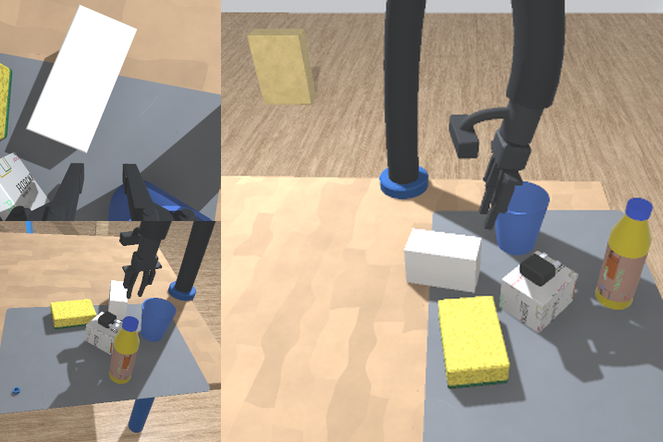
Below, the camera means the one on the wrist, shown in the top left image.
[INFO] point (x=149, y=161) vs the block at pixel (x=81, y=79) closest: the block at pixel (x=81, y=79)
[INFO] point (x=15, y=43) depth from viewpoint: 21.0 cm
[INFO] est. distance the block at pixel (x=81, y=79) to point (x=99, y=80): 1.3 cm
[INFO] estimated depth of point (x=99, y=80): 15.1 cm
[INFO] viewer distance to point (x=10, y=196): 15.4 cm
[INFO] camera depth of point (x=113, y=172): 21.6 cm
